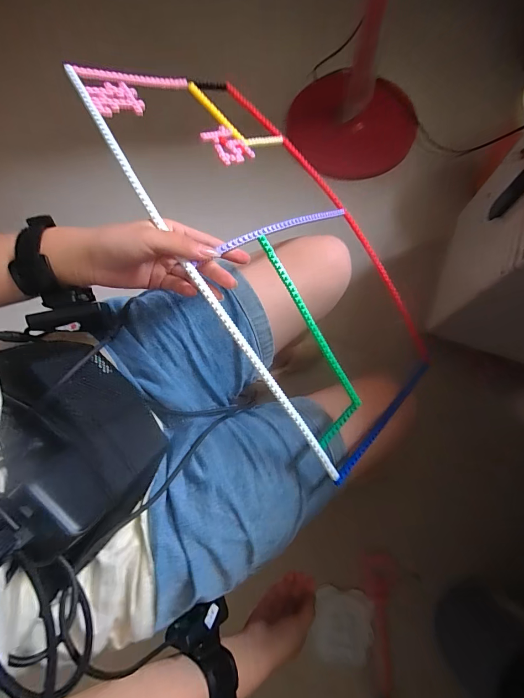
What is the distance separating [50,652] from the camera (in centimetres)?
22.9

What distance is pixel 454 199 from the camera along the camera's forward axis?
101.1cm

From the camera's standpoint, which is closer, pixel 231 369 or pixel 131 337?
pixel 131 337

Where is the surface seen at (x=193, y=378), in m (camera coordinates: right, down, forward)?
(-0.082, 0.035, 0.409)

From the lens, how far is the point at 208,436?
0.40 m

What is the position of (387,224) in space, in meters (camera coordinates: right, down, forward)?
(0.412, -0.410, 1.124)

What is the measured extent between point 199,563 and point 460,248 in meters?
0.93

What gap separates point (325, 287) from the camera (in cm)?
44.3

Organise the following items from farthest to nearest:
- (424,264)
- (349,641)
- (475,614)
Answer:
1. (424,264)
2. (349,641)
3. (475,614)

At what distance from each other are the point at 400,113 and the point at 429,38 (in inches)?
22.45

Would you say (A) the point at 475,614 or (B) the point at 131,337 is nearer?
(B) the point at 131,337

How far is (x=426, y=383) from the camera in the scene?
3.348 feet

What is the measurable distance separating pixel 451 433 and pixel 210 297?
936 mm

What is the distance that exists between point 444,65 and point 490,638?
1.80m

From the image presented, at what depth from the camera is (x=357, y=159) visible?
109.6 cm

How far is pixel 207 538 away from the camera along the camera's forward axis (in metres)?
0.33

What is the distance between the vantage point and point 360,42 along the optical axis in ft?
3.32

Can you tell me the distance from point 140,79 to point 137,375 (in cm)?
35.3

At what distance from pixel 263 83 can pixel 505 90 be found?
83.4cm

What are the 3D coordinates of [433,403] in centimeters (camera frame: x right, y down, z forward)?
(51.5, 16.3, 102.4)

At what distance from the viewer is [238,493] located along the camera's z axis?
1.145ft

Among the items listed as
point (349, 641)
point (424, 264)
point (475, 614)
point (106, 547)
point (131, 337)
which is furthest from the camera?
point (424, 264)

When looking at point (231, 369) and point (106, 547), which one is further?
point (231, 369)
